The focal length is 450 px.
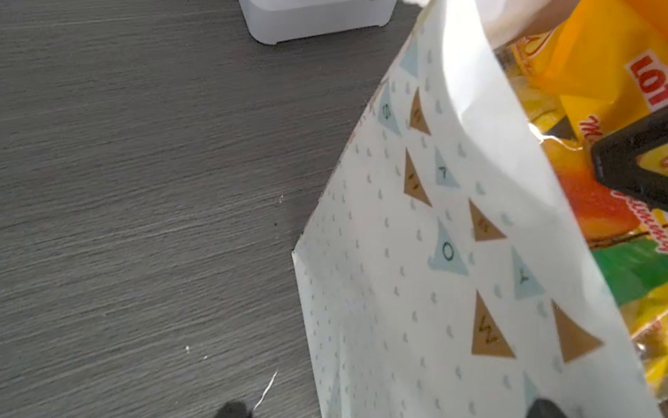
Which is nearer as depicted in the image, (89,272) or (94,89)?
(89,272)

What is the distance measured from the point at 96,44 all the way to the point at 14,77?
0.06 m

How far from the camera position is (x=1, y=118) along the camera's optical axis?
336mm

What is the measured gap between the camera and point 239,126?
14.32 inches

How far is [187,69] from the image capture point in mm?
371

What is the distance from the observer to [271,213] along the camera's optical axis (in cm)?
34.6

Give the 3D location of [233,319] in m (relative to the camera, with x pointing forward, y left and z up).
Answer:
(0.320, 0.065, -0.068)

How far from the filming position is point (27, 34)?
1.172 feet

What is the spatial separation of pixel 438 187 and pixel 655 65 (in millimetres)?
106

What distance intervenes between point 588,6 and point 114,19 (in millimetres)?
352

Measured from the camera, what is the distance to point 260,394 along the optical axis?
30.9cm

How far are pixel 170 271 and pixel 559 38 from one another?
271 millimetres

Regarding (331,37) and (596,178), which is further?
(331,37)

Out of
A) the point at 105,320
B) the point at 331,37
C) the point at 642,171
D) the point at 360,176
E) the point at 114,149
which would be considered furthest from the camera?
the point at 331,37

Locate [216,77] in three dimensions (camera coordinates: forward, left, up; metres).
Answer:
(0.373, 0.093, 0.101)

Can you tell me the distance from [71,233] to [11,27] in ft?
0.53

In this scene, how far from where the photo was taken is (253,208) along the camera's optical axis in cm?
34.6

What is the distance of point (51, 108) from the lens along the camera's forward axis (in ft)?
1.13

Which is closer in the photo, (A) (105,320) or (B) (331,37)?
(A) (105,320)

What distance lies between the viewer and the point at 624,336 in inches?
3.06

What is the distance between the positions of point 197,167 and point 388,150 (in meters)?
0.23

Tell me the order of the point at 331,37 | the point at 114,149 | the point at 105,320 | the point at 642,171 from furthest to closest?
1. the point at 331,37
2. the point at 114,149
3. the point at 105,320
4. the point at 642,171

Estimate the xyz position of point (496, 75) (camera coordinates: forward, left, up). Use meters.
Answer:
(0.105, -0.040, 0.031)
